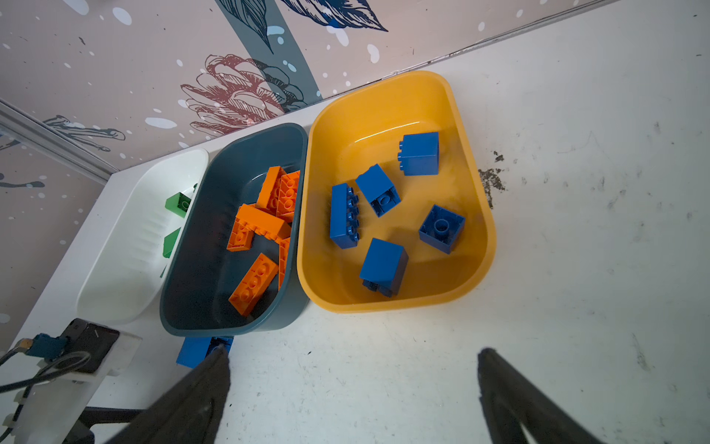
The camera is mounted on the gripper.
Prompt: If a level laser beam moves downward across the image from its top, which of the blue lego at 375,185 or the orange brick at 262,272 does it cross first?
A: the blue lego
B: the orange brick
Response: A: the blue lego

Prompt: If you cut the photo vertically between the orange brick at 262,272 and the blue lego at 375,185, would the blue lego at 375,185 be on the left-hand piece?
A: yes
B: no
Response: B: no

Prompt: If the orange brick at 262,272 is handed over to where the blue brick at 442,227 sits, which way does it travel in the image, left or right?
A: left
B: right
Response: B: right

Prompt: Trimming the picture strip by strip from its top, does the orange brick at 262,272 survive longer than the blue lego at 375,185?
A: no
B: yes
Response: B: yes

